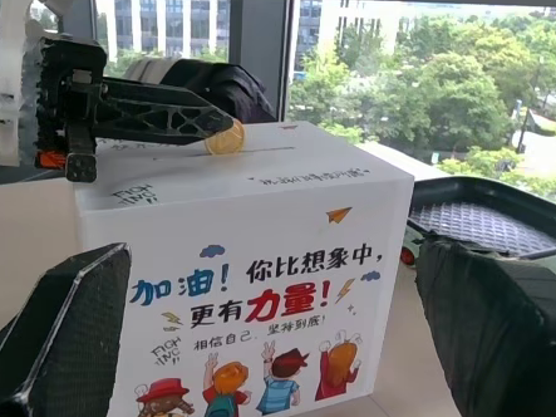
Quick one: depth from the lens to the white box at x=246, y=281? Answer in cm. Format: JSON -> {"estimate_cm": 23.7}
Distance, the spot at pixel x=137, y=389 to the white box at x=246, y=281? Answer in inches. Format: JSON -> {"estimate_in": 3.0}
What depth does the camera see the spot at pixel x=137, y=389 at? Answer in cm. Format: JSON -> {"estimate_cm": 23.5}
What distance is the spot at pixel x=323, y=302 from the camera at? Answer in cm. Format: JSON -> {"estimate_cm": 26.0}
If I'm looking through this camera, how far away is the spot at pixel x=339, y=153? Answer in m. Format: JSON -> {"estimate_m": 0.289}
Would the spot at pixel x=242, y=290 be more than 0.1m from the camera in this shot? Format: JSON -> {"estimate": true}
